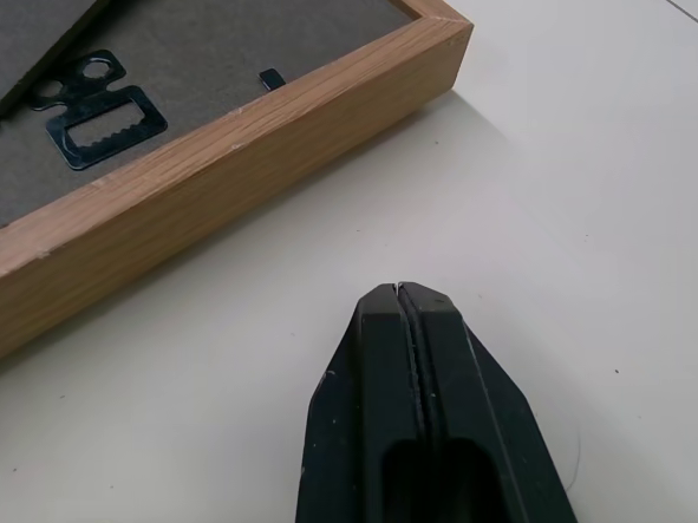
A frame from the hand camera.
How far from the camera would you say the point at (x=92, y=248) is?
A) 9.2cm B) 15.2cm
A)
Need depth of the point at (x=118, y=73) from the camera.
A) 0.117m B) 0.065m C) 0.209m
A)
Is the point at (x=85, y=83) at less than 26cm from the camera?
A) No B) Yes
B)
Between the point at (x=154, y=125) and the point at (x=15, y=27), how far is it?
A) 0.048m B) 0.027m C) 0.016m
A)
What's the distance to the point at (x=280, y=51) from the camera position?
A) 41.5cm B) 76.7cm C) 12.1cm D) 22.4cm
C)
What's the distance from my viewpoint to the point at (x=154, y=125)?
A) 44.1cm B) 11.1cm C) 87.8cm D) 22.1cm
B)
